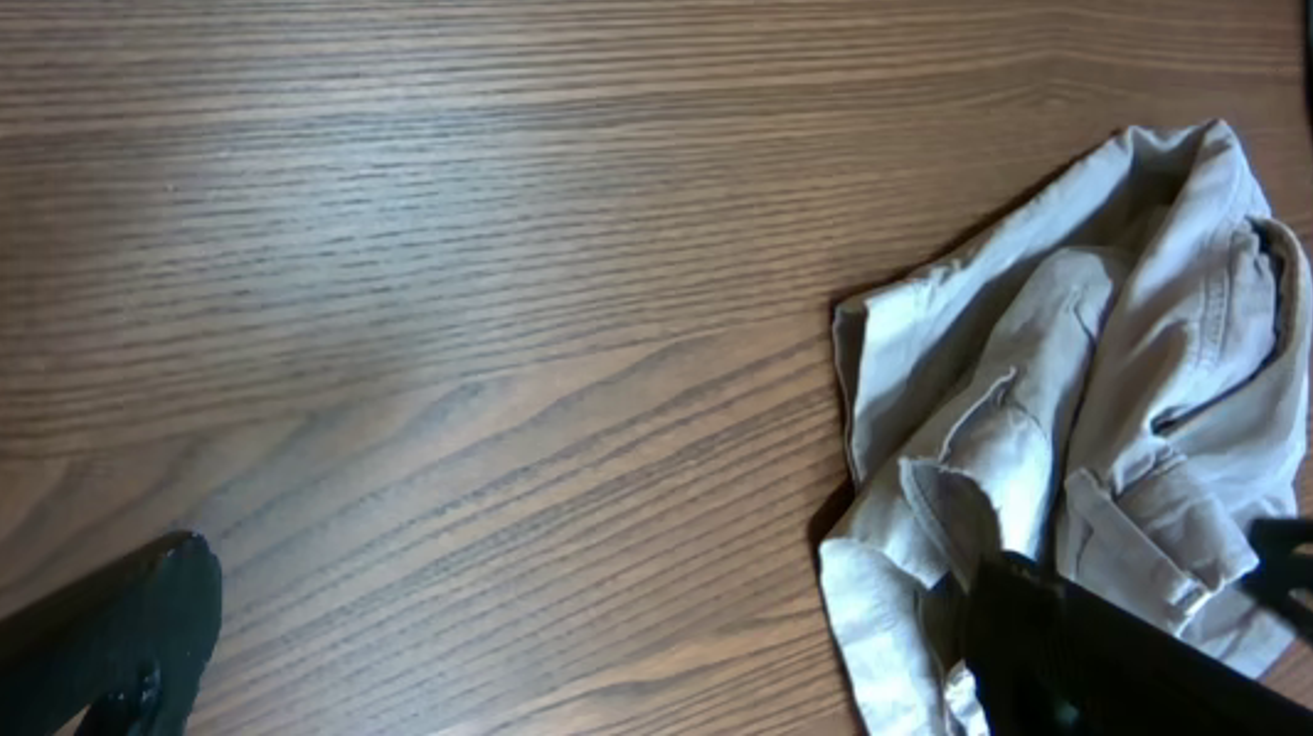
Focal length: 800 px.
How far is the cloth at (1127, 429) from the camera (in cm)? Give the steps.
Actual span ~ 20.1 cm
Opposite edges: (851, 429), (1304, 429)
Span in pixels = 1304 - 851 = 453 px
Distance from the camera = focal length * actual span / span in pixels = 800 * 20.1 / 453 = 35.5 cm
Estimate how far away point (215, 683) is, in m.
0.242
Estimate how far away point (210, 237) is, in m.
0.234
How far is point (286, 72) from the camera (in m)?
0.240
